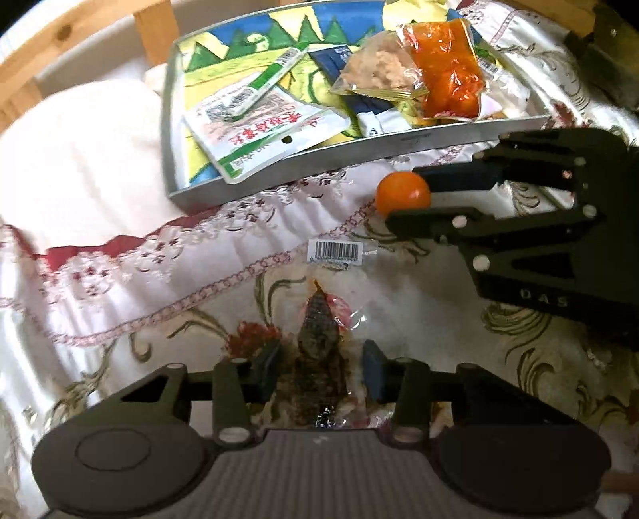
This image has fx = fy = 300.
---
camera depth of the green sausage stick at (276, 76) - 0.229m
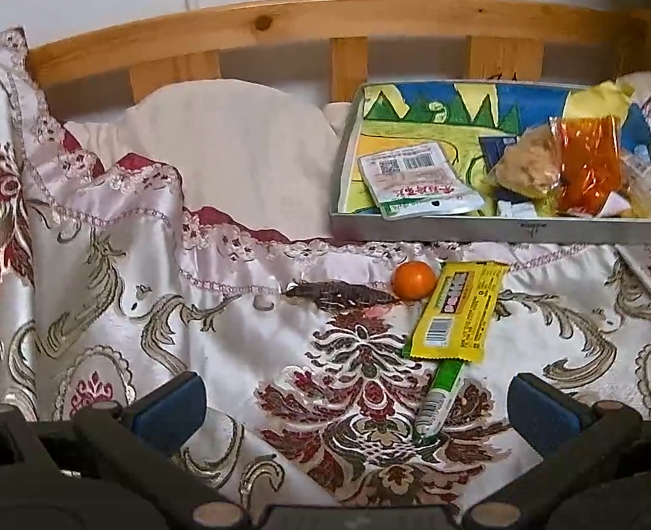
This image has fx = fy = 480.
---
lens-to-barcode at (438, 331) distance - 0.324m
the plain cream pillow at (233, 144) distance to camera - 0.508m
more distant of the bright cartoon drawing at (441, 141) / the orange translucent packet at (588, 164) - the bright cartoon drawing
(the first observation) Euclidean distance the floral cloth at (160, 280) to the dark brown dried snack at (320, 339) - 0.115m
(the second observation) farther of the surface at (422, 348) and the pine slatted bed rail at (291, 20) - the pine slatted bed rail at (291, 20)
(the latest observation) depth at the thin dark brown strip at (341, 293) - 0.373m
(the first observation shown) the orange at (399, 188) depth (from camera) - 0.161m
